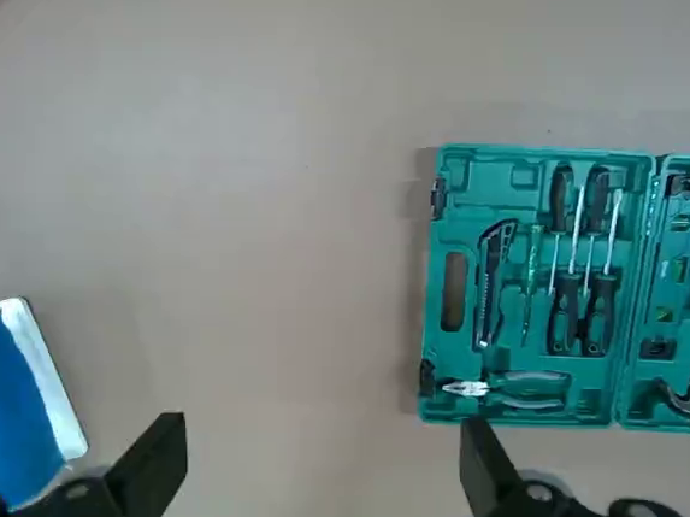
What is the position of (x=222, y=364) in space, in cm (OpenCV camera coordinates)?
(-16.5, 14.3, 62.9)

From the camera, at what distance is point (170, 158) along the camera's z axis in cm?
58.3

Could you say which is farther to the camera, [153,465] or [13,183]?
[13,183]

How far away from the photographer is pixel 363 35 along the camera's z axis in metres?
0.55

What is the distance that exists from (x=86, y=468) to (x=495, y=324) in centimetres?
60.9

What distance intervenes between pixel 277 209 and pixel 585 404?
0.47 m

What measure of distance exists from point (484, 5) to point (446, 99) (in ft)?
0.36

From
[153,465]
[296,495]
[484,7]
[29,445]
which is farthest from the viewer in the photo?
[296,495]

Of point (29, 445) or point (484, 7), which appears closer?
point (484, 7)

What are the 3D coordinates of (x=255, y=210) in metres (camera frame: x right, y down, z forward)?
(-0.112, -0.060, 0.590)

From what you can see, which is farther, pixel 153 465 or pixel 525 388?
pixel 525 388

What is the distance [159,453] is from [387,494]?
2.020ft

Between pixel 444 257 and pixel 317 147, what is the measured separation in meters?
0.21

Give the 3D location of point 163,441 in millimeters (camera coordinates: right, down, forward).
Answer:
(-49, 49, 124)

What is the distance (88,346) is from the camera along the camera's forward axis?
630 millimetres

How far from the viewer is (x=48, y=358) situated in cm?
62.5

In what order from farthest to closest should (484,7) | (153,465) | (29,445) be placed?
(29,445) > (484,7) > (153,465)

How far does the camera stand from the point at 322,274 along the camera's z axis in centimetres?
60.2

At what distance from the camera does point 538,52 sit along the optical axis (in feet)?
1.79

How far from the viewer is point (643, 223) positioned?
0.55m

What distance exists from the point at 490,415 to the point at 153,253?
1.598 ft

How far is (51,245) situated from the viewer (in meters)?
0.61

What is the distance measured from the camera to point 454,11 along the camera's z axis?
0.54 metres
